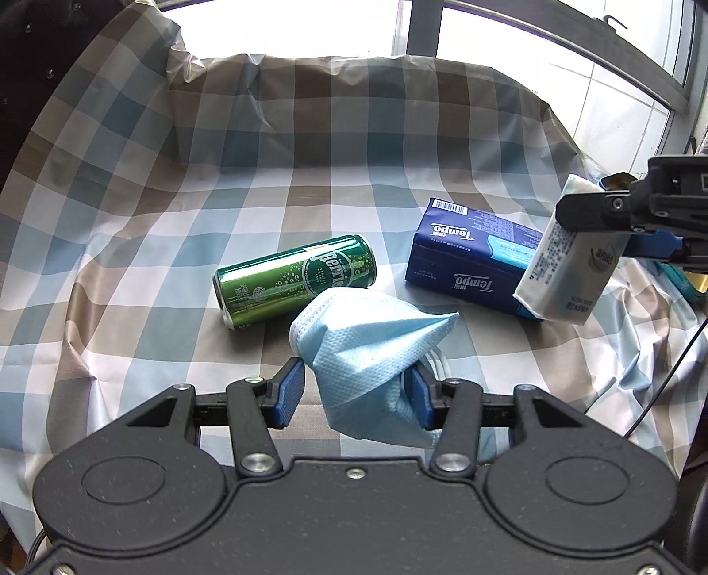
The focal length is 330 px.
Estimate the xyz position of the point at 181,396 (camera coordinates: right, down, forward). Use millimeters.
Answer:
(-54, 33, 88)

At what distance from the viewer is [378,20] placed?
1.946ft

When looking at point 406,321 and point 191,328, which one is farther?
point 191,328

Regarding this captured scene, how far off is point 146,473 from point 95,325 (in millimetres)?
315

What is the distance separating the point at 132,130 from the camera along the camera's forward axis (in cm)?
40.2

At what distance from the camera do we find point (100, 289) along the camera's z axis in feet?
0.976

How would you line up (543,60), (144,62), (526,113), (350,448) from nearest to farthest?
(350,448)
(144,62)
(526,113)
(543,60)

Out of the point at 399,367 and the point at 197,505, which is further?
the point at 399,367

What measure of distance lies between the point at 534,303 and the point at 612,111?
4.848ft

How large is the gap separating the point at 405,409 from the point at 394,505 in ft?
0.254

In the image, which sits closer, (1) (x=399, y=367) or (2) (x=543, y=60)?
(1) (x=399, y=367)

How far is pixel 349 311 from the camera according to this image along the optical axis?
0.131 meters

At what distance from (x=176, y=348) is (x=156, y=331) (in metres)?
0.033

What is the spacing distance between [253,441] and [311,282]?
21.3 cm

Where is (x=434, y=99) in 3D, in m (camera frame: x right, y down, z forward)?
(0.136, -0.334, 0.503)

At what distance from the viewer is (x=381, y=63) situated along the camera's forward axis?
474mm

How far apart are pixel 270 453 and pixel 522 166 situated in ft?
2.151

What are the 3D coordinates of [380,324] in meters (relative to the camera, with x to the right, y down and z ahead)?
(0.009, 0.014, 0.127)

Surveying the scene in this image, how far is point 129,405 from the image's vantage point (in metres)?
0.212

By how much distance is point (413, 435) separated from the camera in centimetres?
12.7

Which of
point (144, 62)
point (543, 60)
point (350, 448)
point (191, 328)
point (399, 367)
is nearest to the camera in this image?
point (399, 367)

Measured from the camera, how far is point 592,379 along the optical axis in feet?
0.860

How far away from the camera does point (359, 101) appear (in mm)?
488
